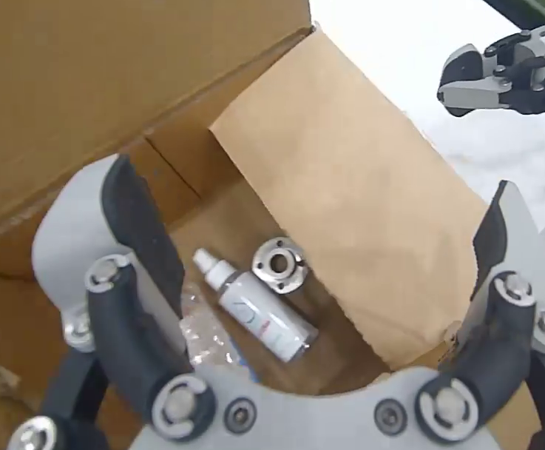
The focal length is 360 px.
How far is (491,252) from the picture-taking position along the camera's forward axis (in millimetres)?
99

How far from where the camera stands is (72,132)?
0.233m

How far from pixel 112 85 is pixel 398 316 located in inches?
8.99

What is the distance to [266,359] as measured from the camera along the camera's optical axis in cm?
36.0

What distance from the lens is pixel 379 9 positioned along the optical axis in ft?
1.467

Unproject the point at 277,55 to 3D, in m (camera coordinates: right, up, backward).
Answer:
(0.003, 0.130, -0.261)

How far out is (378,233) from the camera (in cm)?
23.0

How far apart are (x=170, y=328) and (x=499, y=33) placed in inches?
22.11

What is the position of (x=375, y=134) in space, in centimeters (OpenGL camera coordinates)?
(7.1, 6.2, -23.5)

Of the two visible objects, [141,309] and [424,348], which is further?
[424,348]

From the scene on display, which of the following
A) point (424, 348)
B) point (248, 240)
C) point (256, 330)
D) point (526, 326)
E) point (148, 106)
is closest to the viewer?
point (526, 326)

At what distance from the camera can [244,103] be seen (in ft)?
0.903

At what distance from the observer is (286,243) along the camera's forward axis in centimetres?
35.4

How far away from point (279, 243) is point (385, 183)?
14.9 cm

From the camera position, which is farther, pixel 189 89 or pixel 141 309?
pixel 189 89

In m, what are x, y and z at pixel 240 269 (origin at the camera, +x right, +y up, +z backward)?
(-0.031, -0.044, -0.375)

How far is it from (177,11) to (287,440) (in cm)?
22.3

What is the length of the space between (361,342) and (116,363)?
12.22 inches

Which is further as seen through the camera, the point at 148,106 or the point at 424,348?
the point at 148,106

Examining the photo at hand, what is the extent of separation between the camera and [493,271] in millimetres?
84

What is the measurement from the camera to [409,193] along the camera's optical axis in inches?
8.85

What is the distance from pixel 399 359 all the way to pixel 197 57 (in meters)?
0.234

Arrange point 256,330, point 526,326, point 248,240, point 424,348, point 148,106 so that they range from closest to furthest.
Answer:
point 526,326, point 424,348, point 148,106, point 256,330, point 248,240
